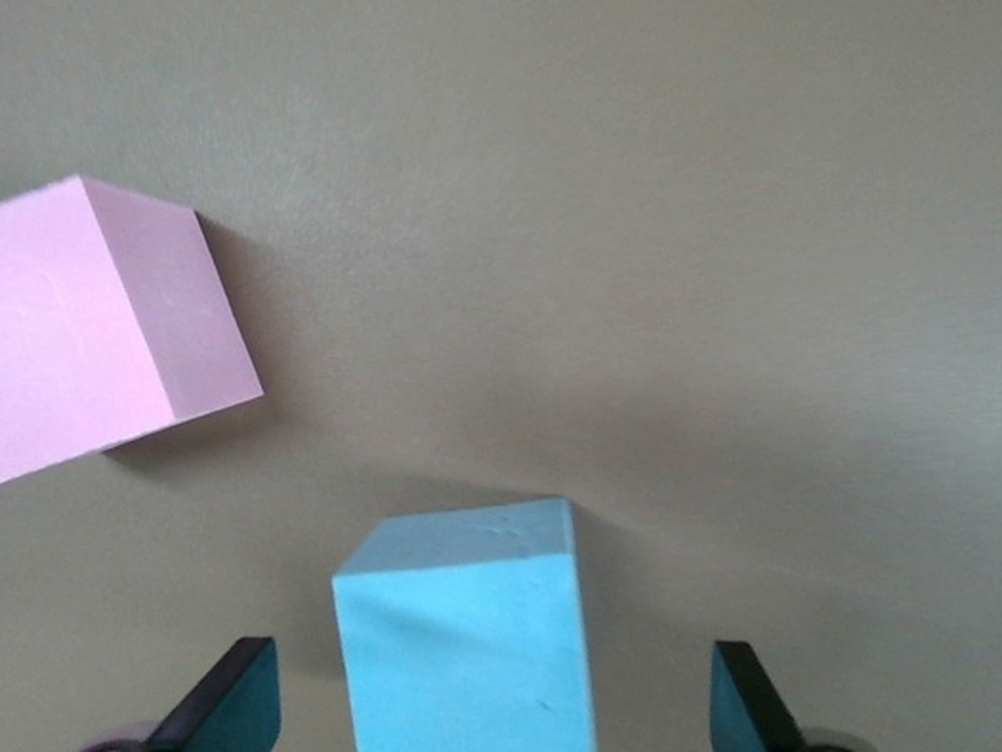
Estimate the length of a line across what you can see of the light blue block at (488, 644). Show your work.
Real size ≈ 6.1 cm
Edge pixels: (346, 661), (583, 634)
Size in pixels = √((583 − 346)² + (661 − 634)²) = 239 px
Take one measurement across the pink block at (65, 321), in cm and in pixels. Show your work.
Real size ≈ 6.3 cm
Edge pixels: (22, 196), (108, 447)
Size in pixels = √((108 − 22)² + (447 − 196)²) = 265 px
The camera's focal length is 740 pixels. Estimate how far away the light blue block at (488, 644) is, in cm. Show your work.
Depth = focal length × real size / size in pixels = 740 × 6.1 / 239 = 18.9 cm
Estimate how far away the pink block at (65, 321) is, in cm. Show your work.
Depth = focal length × real size / size in pixels = 740 × 6.3 / 265 = 17.6 cm
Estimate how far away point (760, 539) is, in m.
0.25
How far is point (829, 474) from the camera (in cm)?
24.4
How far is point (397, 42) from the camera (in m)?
0.23
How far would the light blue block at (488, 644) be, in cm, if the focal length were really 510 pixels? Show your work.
Depth = focal length × real size / size in pixels = 510 × 6.1 / 239 = 13.0 cm
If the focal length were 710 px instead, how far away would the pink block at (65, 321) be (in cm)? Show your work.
Depth = focal length × real size / size in pixels = 710 × 6.3 / 265 = 16.9 cm
